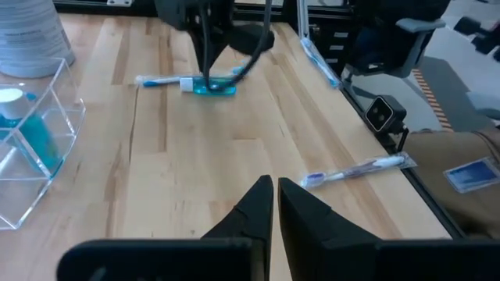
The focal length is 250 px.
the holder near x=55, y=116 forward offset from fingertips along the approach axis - 9 in
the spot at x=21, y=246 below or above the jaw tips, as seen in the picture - Below
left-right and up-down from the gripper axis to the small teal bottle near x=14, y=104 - Left 9 in; up 0 in
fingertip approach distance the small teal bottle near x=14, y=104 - 5 in
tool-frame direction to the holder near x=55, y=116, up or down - Down
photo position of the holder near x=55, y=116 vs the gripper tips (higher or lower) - Higher
